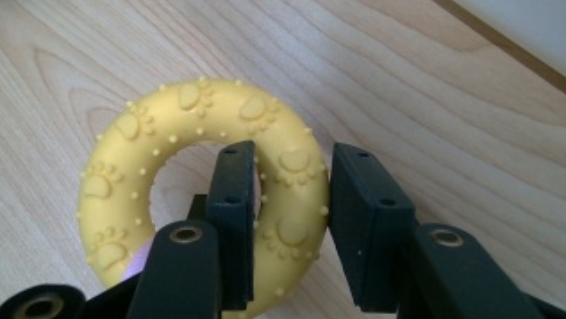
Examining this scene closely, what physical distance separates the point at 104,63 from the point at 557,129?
7.09 inches

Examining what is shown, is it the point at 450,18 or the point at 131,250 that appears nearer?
the point at 131,250

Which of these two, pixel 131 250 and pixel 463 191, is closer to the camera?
pixel 131 250

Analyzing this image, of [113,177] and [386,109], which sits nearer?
[113,177]

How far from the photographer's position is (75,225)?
0.477ft

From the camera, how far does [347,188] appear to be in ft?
0.293

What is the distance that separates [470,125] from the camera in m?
0.144

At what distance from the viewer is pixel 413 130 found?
146 mm

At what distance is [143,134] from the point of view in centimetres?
10.3

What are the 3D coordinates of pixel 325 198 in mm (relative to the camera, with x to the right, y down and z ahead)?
(11, 10, 102)

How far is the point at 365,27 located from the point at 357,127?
44mm

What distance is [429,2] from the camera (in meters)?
0.161

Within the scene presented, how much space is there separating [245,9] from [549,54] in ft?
0.377

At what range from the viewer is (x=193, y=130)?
10.7 centimetres

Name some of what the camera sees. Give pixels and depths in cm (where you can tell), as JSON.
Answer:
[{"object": "yellow ring", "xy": [154, 163]}, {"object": "white tub", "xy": [547, 9], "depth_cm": 12.4}]

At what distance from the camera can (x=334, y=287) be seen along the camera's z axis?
132 mm

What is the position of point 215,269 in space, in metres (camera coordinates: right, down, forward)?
(-0.011, 0.018, 0.062)

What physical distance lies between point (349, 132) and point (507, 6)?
0.067 metres
